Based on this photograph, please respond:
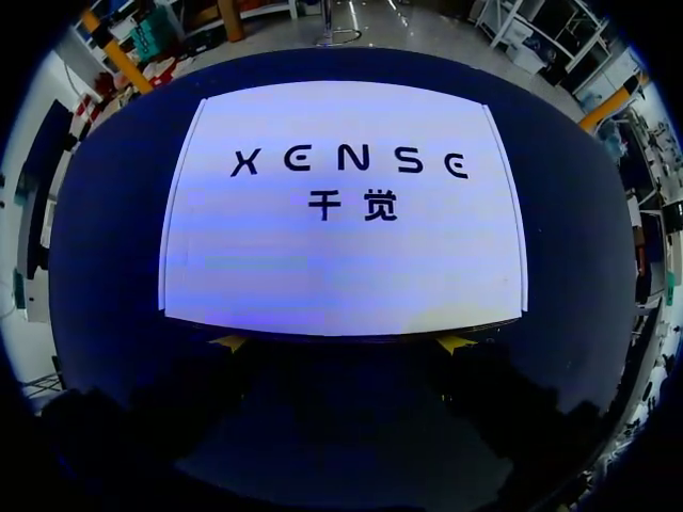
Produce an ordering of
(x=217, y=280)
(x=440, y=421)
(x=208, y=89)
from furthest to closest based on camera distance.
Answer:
(x=208, y=89)
(x=440, y=421)
(x=217, y=280)

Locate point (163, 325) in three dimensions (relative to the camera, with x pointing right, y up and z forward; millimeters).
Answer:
(-136, -57, 123)

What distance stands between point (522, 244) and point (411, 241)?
0.204 feet

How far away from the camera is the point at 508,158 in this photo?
0.477ft

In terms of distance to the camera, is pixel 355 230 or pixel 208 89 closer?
pixel 355 230

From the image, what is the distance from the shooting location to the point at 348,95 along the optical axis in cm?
9.2

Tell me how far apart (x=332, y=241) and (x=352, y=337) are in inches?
1.43

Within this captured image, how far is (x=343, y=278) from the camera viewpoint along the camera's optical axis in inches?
3.10

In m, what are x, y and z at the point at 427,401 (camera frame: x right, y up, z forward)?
(0.057, -0.103, 0.120)

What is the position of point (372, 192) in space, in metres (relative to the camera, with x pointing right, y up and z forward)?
(0.011, 0.022, 0.084)

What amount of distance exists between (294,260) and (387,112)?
0.080 meters

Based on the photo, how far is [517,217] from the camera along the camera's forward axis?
0.285ft

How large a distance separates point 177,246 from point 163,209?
0.096 metres

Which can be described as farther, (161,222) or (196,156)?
(161,222)

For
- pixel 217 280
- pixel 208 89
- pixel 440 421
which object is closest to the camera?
pixel 217 280

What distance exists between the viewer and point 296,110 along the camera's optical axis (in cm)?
9.0

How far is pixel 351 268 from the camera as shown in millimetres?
79

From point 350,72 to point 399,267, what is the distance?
182 millimetres

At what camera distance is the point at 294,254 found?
8.0cm

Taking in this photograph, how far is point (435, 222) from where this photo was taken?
0.274ft

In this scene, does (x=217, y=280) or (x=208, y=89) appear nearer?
(x=217, y=280)

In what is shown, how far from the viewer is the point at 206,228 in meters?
0.080

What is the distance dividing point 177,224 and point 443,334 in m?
0.125
